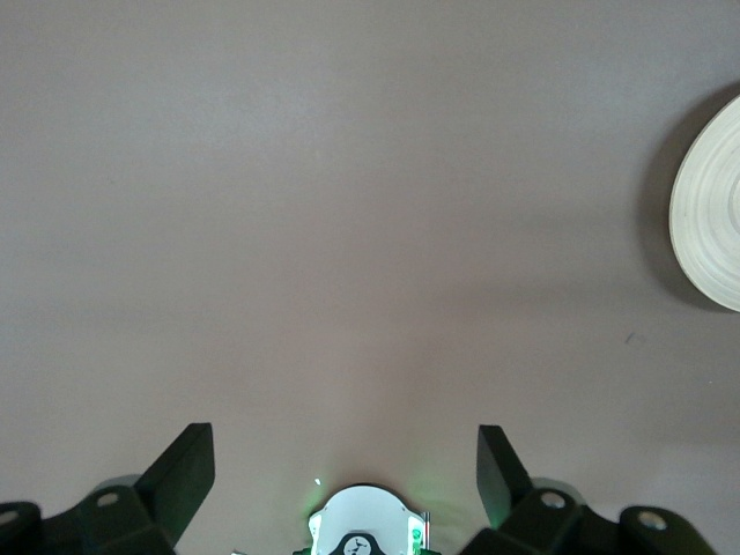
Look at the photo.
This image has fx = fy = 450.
What is the range offset of pixel (271,448) behind the plate @ (708,221), in m? Answer: Something like 0.154 meters.
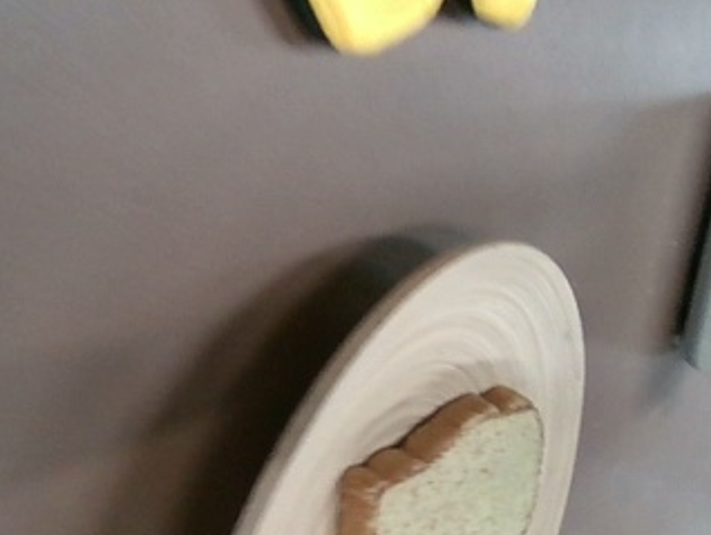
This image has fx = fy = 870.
What is the range offset of pixel (258,292) behind pixel (30,531), in m? Answer: Something like 0.063 meters.
